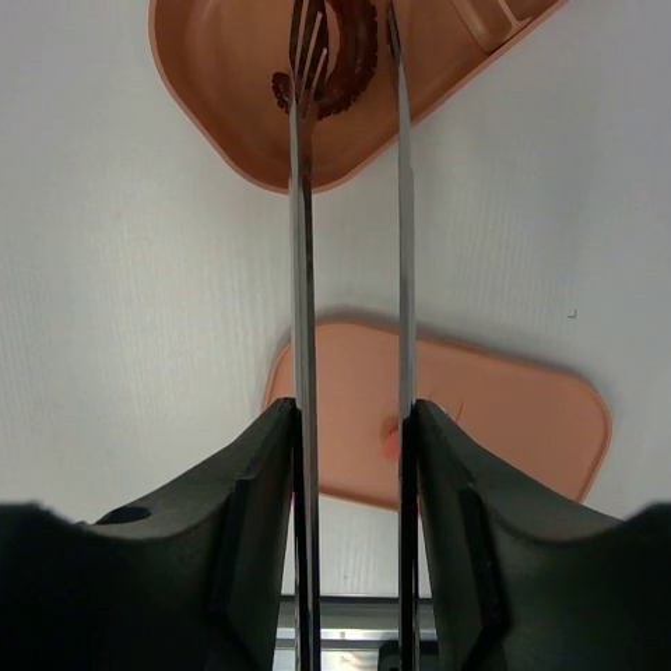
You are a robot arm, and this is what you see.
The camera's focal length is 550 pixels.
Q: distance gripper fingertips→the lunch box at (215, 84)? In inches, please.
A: About 6.8 inches from the lunch box at (215, 84).
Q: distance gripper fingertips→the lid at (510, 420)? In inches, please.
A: About 6.9 inches from the lid at (510, 420).
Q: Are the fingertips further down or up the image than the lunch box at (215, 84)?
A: The fingertips are further down in the image.
